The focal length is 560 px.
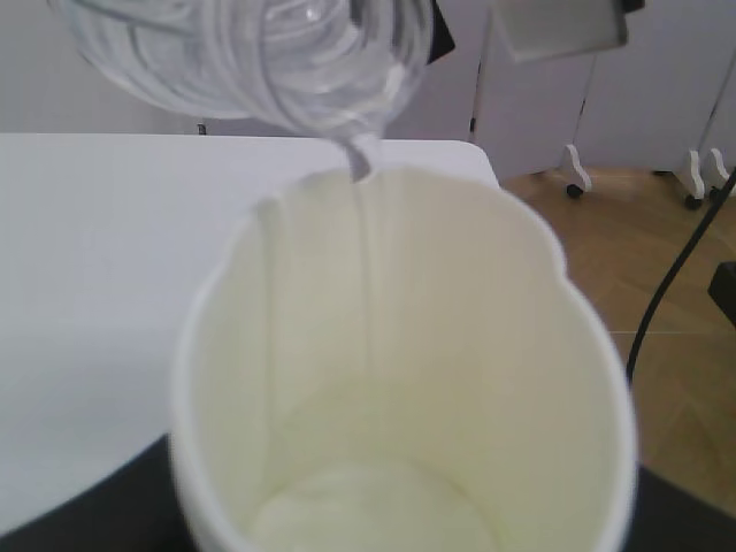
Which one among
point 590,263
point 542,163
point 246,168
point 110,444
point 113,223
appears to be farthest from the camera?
point 542,163

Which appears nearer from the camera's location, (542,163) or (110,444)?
(110,444)

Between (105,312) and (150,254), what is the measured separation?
59 millimetres

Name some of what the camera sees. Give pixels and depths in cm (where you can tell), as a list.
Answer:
- wooden floor (644, 230): 175.0 cm
- paper cup (391, 380)

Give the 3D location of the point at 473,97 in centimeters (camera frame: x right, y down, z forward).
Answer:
(30.6, -46.6, 165.2)

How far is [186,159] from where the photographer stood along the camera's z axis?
50.7cm

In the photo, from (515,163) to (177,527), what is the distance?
6.297 feet

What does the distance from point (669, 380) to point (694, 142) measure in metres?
1.033

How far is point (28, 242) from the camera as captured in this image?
39.7cm

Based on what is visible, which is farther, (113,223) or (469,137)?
(469,137)

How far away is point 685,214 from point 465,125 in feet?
2.565

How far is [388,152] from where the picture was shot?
0.529 m

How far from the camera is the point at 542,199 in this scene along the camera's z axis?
187.3cm

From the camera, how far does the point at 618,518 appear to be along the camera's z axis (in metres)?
0.066

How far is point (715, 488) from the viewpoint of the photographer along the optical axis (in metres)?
1.054

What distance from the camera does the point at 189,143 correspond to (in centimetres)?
53.3

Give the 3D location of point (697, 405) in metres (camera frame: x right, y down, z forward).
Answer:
(0.698, 0.314, 1.210)

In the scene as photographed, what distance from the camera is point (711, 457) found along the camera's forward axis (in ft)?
3.634
